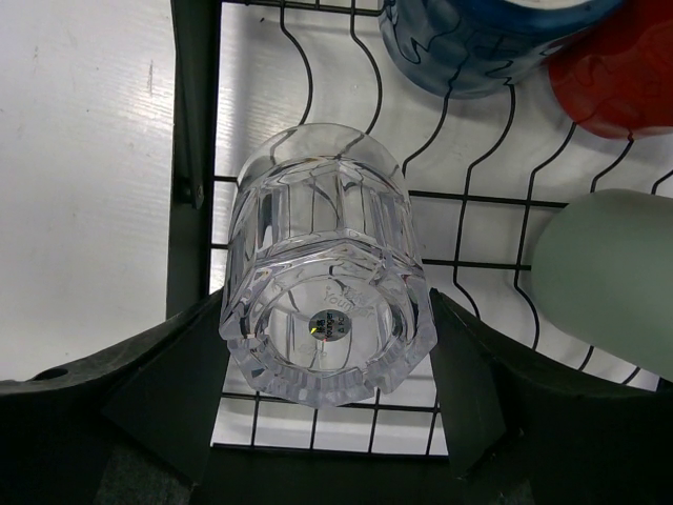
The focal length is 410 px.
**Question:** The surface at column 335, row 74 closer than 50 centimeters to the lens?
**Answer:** yes

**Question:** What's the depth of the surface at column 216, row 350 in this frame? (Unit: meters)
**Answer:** 0.127

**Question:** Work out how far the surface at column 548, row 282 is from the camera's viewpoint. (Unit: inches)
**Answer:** 8.4

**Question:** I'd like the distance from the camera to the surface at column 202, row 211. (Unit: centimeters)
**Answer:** 21.4

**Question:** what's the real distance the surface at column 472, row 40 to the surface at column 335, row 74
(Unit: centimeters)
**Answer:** 9.5

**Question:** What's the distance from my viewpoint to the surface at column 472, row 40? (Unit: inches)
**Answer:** 6.1

